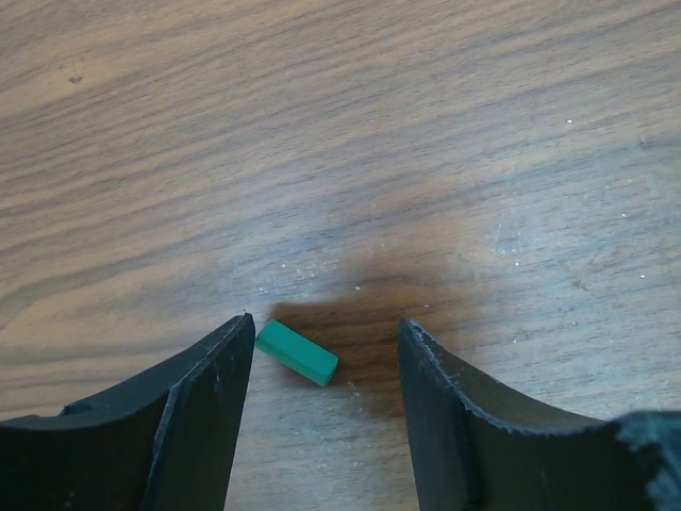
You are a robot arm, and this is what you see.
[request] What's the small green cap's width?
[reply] 1.2cm
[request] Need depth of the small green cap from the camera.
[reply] 14.8cm
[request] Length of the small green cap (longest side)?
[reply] 3.0cm
